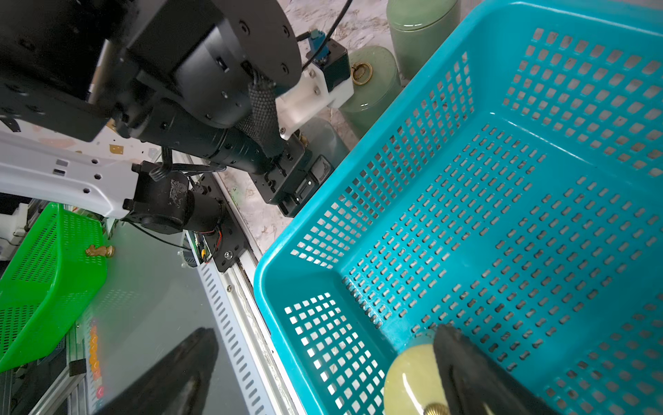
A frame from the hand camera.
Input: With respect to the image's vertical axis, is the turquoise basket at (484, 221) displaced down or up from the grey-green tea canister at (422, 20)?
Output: down
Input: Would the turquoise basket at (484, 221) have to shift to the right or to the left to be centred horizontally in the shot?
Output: left
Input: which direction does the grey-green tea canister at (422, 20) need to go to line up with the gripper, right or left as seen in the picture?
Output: left
